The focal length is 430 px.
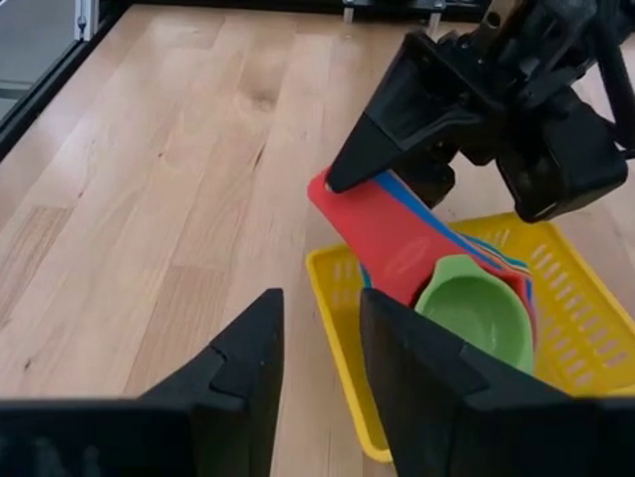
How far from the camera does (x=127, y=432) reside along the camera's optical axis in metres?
0.033

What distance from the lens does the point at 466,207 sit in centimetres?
34.2

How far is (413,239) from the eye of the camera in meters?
0.188

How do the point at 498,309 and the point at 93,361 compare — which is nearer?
the point at 498,309

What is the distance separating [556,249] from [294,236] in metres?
0.167

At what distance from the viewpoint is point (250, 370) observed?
0.063 m

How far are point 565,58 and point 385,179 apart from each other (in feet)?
0.319

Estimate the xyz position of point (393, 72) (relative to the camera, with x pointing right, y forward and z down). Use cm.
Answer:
(3.5, 20.1, -7.7)

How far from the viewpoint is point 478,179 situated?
36.3 cm

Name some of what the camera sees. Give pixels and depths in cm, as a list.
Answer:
- yellow basket (589, 337): 25.0 cm
- measuring cups (468, 308): 18.6 cm

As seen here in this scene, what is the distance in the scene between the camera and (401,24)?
0.527 metres

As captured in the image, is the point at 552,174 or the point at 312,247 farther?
the point at 312,247

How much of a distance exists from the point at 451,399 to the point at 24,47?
102.21 inches

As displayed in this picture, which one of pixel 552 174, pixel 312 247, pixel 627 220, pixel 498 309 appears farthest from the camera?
pixel 627 220

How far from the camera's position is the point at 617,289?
0.300 m

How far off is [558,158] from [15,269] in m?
0.336

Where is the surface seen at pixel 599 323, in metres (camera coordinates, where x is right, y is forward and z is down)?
(0.155, 0.246, 0.047)

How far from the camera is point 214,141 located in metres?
0.380
